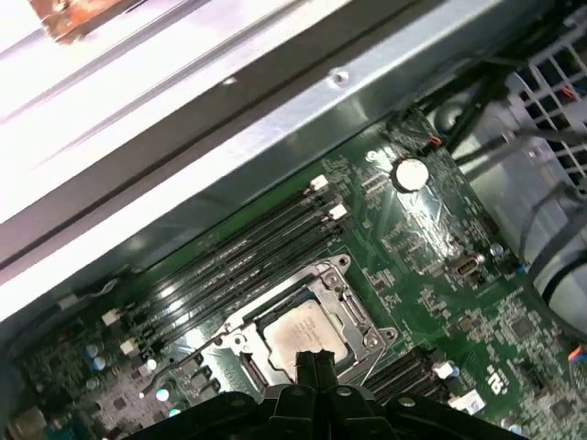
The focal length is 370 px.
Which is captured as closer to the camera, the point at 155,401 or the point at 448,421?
the point at 448,421

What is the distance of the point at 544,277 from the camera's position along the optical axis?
9.75 inches

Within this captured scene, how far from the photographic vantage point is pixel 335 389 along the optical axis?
114 mm

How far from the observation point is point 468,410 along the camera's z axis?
0.768 ft

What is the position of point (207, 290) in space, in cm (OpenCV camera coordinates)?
(-5.4, 4.1, 23.1)

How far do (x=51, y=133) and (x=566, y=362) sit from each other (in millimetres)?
379

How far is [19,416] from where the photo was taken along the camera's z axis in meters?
0.205

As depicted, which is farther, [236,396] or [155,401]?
[155,401]

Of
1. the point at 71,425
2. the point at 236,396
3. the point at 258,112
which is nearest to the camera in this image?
the point at 258,112

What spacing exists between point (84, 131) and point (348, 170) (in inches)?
7.24

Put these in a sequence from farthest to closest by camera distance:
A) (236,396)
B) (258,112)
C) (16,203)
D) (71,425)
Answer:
(16,203) > (71,425) > (236,396) > (258,112)

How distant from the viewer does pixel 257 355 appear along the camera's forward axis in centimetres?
22.6

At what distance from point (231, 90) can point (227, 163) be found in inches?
0.64

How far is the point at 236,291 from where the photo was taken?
0.231 m

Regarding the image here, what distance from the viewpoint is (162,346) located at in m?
0.230

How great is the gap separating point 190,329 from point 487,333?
0.192 meters

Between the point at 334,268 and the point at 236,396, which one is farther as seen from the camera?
the point at 334,268

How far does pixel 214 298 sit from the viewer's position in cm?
23.1

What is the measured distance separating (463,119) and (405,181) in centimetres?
6.4

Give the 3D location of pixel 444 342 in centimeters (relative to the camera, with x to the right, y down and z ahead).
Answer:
(9.9, 7.6, 23.4)

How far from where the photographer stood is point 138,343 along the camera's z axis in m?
0.220

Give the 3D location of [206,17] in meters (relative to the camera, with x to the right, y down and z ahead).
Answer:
(-0.060, -0.146, 0.254)

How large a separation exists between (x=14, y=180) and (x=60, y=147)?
0.128 ft
